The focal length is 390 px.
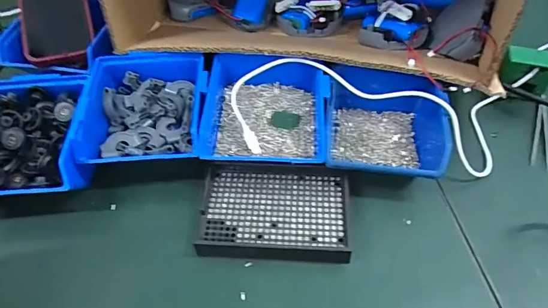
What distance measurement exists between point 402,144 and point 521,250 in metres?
0.143

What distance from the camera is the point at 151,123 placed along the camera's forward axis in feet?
1.403

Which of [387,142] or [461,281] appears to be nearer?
[461,281]

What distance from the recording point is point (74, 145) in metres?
0.362

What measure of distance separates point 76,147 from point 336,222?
0.823ft

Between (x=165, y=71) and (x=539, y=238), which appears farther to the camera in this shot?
(x=165, y=71)

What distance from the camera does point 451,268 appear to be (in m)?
0.331

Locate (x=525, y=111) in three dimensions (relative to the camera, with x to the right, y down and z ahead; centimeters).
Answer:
(28.9, -4.9, 45.0)

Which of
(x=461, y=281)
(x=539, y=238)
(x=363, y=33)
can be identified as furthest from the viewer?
(x=363, y=33)

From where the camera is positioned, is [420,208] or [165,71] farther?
[165,71]

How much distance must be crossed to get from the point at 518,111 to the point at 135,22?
46.0 centimetres

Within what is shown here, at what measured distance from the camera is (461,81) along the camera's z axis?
38.7 cm

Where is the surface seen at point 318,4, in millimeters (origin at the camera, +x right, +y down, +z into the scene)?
(57, -190, 498)

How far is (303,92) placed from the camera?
442mm

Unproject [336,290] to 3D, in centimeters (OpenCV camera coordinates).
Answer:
(5.1, 11.3, 32.2)

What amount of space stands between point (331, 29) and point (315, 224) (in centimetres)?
26.9

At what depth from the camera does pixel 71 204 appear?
377mm

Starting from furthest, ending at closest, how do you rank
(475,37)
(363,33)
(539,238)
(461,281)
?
(363,33)
(475,37)
(539,238)
(461,281)

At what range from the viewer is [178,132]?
424mm

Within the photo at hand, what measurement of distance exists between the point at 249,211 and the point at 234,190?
1.11 inches

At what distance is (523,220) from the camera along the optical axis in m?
0.371

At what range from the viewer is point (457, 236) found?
1.167ft

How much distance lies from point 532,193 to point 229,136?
1.014ft
